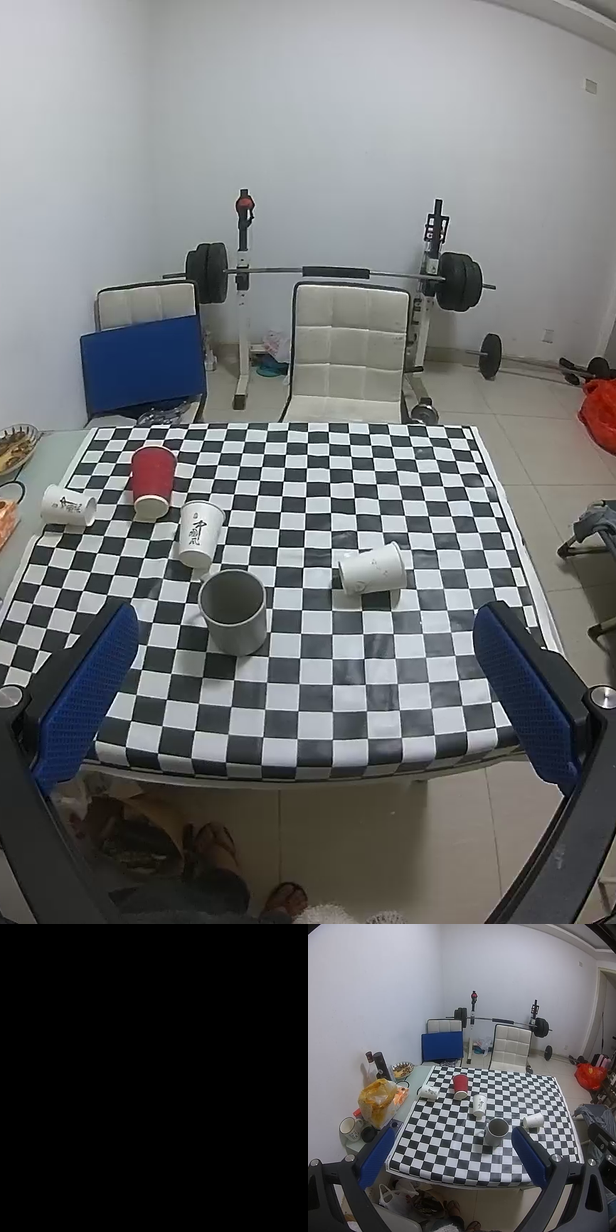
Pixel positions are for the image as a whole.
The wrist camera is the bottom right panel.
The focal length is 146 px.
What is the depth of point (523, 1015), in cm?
214.0
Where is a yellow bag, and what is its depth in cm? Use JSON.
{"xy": [376, 1101], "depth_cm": 48.8}
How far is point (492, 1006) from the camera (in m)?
2.155
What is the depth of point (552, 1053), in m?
2.491
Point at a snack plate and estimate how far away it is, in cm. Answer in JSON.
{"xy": [402, 1069], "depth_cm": 98.0}
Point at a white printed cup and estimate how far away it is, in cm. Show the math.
Pixel: (480, 1105)
Edge pixels: (478, 1117), (480, 1094)
Size in pixels = √((480 - 478)² + (1117 - 1094)²) = 23 px
Real size ≈ 11.2 cm
Depth = focal length × real size / size in pixels = 146 × 11.2 / 23 = 71.1 cm
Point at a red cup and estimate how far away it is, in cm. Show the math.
Pixel: (460, 1086)
Edge pixels: (460, 1073), (460, 1099)
Size in pixels = 1099 - 1073 = 26 px
Real size ≈ 13.9 cm
Depth = focal length × real size / size in pixels = 146 × 13.9 / 26 = 78.1 cm
